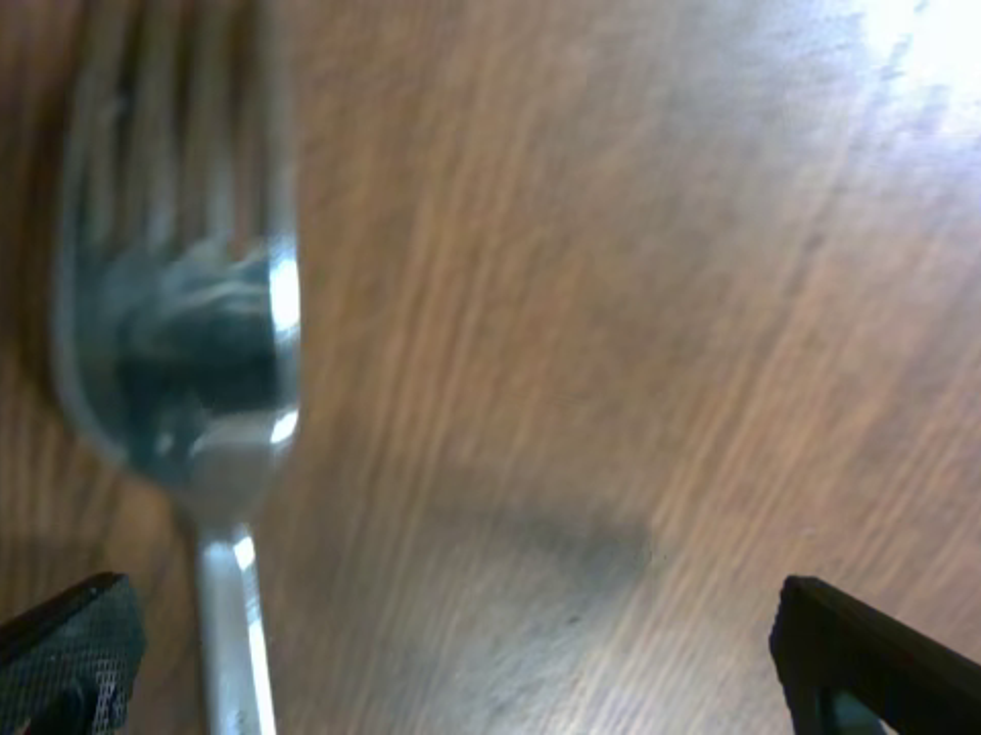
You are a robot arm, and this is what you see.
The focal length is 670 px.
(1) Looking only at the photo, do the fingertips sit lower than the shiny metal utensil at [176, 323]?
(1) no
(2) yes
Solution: 2
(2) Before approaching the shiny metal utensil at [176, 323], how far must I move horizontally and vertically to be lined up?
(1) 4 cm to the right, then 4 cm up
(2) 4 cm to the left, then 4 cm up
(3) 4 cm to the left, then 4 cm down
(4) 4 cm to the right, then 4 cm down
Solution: 2
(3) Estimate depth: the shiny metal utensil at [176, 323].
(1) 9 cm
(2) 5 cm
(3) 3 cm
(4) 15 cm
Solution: 1
